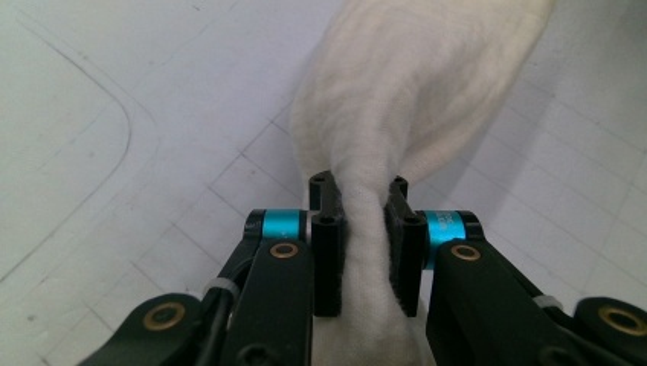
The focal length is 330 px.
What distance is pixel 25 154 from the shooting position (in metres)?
0.13

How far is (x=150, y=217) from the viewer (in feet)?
0.42

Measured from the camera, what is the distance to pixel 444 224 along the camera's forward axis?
0.08 metres

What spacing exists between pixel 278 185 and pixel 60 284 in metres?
0.09

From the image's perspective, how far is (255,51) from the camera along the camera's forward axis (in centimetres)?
16.0

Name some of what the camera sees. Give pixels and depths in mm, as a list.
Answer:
- bunched cloth (412, 84): 105 mm

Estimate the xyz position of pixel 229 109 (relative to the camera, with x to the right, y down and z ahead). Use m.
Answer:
(-0.042, -0.033, 0.148)

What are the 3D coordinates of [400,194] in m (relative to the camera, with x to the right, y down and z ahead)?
(0.021, 0.003, 0.092)

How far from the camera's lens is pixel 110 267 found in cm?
12.2

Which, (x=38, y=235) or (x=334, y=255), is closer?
(x=334, y=255)

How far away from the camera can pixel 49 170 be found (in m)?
0.13

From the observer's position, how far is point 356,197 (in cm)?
8.9

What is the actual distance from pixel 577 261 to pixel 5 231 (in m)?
0.23

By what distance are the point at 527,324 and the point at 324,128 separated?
0.07m

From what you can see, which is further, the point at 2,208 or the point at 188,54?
the point at 188,54

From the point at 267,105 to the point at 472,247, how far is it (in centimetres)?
10.9

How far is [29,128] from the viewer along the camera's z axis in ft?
0.45

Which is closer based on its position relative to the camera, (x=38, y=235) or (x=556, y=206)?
(x=38, y=235)
